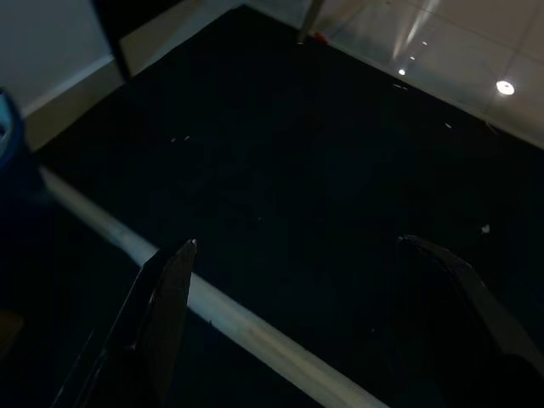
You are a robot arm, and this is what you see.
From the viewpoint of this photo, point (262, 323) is 712 mm away.
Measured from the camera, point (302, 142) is 947 mm away.
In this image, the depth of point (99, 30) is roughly 860 mm.
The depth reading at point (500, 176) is 945 mm.
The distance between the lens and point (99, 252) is 761 mm.
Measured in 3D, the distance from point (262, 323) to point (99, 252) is 388 mm.
